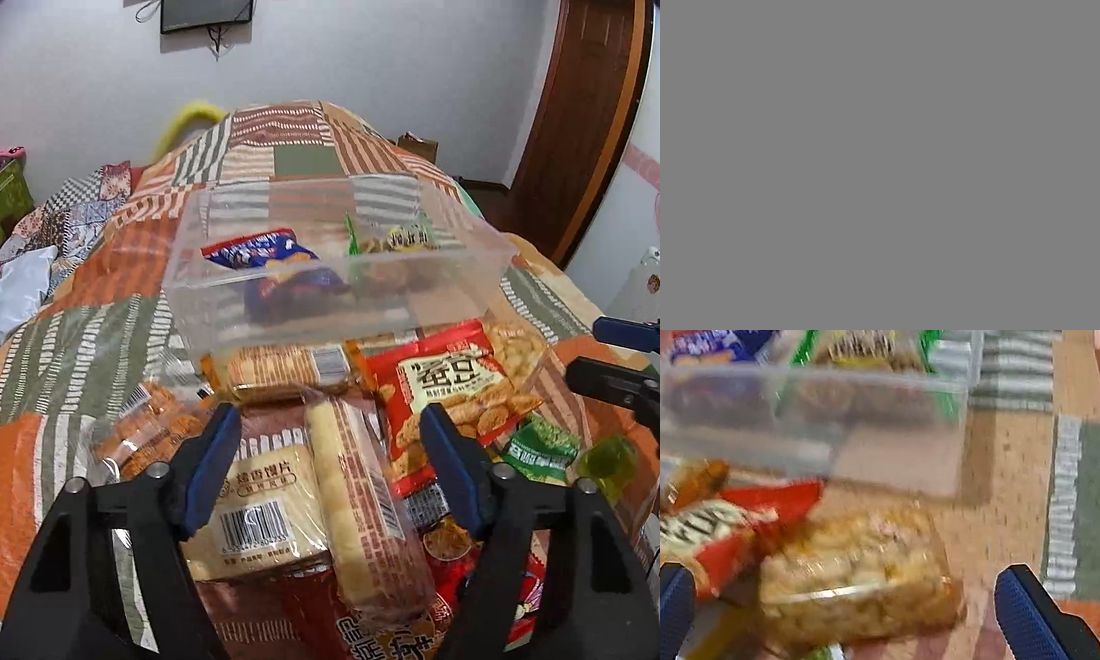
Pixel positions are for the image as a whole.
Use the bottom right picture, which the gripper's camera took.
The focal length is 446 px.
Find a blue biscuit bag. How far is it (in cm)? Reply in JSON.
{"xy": [725, 340], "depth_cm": 29.5}
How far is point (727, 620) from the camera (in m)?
0.181
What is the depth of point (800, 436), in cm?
22.8
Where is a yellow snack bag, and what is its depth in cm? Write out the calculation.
Location: (863, 578)
Opposite edges: (757, 591), (947, 562)
Apparent size = sqrt((947 - 757)**2 + (591 - 562)**2) = 192 px
True size ~ 7.3 cm
Depth = focal length * true size / apparent size = 446 * 7.3 / 192 = 17.0 cm
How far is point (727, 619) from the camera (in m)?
0.182
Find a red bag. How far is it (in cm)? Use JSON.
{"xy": [705, 534], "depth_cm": 16.7}
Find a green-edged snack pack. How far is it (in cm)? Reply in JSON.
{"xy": [868, 346], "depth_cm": 24.6}
